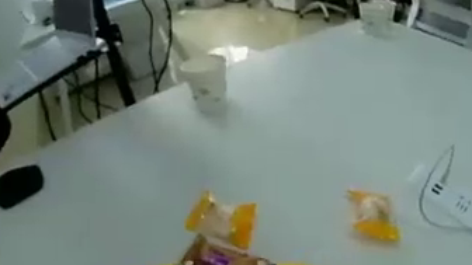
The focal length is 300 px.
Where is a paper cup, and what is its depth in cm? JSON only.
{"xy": [202, 72], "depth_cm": 46.7}
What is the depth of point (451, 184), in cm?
30.3
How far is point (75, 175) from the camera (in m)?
0.424
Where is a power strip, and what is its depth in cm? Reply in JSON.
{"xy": [453, 202], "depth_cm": 28.1}
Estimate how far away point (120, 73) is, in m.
0.802
